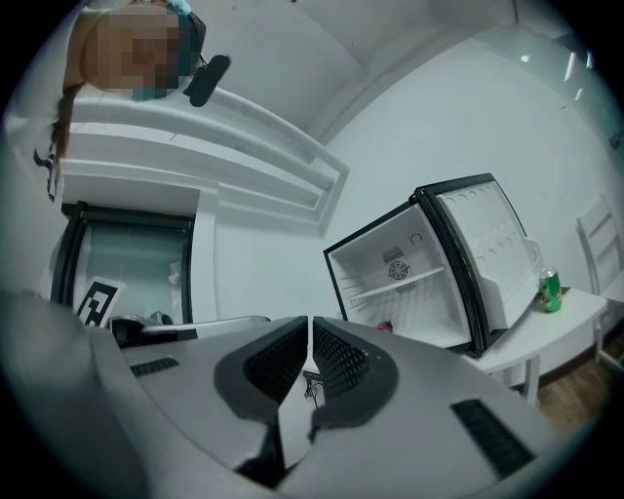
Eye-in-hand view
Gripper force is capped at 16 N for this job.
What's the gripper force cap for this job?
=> The gripper force is capped at 16 N.
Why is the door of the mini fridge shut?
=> It isn't shut, the fridge door is wide open.
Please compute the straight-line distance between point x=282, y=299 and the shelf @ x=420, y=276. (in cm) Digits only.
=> 73.5
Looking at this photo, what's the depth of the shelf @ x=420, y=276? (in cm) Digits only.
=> 37.1
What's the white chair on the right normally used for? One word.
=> Sitting
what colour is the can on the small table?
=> Green
